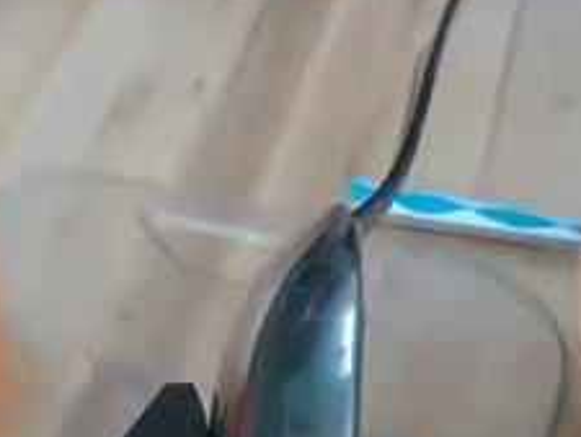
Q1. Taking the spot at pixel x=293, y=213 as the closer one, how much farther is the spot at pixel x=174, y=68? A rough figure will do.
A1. 60 mm

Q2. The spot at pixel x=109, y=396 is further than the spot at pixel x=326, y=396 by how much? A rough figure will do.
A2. 240 mm

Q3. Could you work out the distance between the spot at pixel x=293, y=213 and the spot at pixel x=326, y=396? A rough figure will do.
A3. 294 mm

